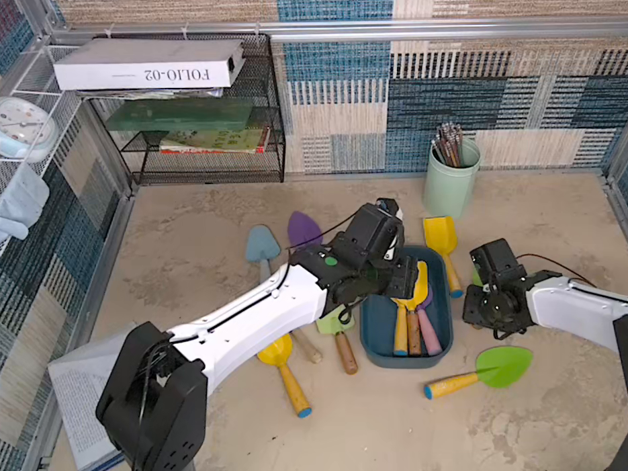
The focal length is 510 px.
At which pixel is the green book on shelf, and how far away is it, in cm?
(130, 116), 101.1 cm
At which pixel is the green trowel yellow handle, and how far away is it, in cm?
(498, 367), 92.4 cm
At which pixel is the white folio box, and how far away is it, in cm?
(144, 68), 80.2 cm
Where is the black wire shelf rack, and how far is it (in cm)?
(234, 135), 104.3 cm
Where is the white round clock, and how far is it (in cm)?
(15, 127), 76.3 cm
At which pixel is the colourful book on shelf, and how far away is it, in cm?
(238, 140), 102.5 cm
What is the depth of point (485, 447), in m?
0.841
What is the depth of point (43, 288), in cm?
94.1
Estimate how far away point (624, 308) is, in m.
0.557
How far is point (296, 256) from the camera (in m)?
0.619
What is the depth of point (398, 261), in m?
0.765
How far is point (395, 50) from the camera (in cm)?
102.3
